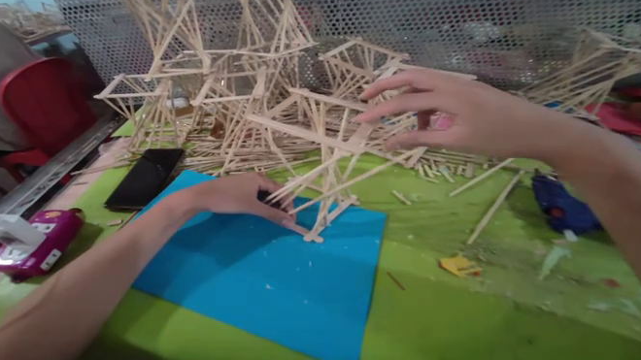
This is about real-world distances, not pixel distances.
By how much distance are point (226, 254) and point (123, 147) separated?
35.9cm

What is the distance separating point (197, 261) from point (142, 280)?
0.062 metres

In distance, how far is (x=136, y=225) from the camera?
298 millimetres

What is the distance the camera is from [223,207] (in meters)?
0.345

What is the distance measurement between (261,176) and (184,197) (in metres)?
0.097

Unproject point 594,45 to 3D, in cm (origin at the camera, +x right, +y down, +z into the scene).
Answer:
(41.0, -27.8, 54.5)

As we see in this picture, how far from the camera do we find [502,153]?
10.60 inches

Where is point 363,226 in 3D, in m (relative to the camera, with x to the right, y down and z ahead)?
(0.047, 0.072, 0.394)

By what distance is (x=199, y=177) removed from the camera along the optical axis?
0.445 meters

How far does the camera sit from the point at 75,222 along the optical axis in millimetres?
348

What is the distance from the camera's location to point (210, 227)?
1.228 ft

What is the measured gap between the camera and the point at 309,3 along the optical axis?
21.26 inches

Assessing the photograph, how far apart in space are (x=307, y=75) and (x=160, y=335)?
62.4 cm

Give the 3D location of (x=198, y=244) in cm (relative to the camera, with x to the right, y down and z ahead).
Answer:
(-14.4, 10.2, 35.0)

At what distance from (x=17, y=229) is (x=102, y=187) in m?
0.156

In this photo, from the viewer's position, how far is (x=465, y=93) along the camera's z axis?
25.6 centimetres

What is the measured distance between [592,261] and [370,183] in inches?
9.30

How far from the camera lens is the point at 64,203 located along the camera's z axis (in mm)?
393
